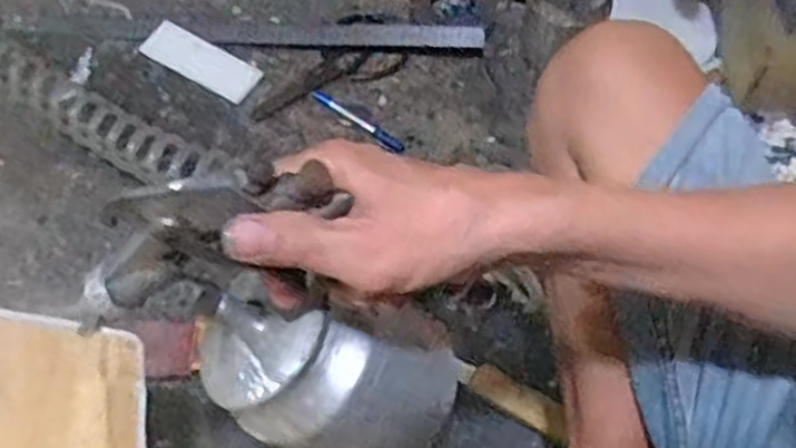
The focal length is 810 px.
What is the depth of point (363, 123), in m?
0.95
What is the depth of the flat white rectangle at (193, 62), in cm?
97.8
